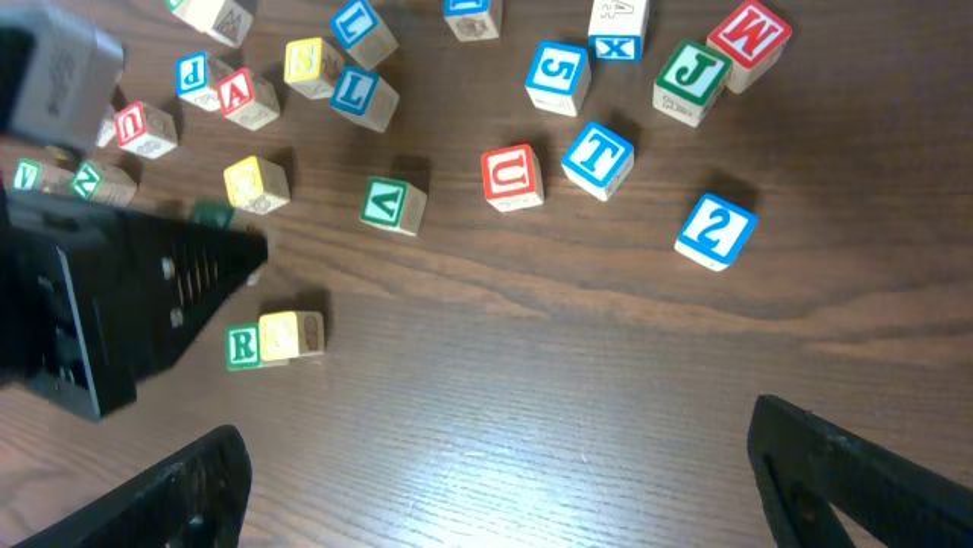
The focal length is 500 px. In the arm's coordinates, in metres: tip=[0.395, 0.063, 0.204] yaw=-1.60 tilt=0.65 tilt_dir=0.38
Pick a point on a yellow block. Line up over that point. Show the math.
Yellow block: pixel (306, 50)
Where the gripper would land: (584, 384)
Gap right in the image ≈ -0.182 m
Gap up in the image ≈ 0.226 m
Image right, in the arm's axes = (cos(yaw), sin(yaw)) = (cos(-1.60), sin(-1.60)) = (-0.029, -1.000)
Image up, in the arm's axes = (-sin(yaw), cos(yaw)) = (1.000, -0.029)
Move = gap right · image right + gap up · image up = -0.182 · (-0.029, -1.000) + 0.226 · (1.000, -0.029) = (0.231, 0.175) m
New position = tip + move = (0.395, 0.063) + (0.231, 0.175) = (0.626, 0.238) m
Distance to move = √(0.231² + 0.175²) = 0.290 m
Lined up before the move (within 0.02 m)? 0.290 ≥ 0.02, so no
